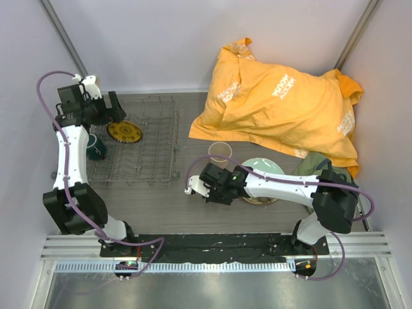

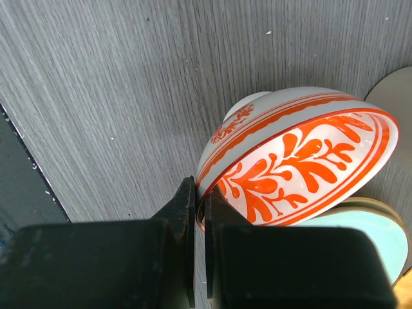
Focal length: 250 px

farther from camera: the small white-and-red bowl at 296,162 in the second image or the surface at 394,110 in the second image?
the surface at 394,110 in the second image
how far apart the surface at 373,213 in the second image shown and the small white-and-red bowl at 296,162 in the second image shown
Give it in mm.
about 95 mm
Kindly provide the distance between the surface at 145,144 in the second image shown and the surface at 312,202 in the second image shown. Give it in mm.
about 121 mm
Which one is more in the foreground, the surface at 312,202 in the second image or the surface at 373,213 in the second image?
the surface at 312,202 in the second image
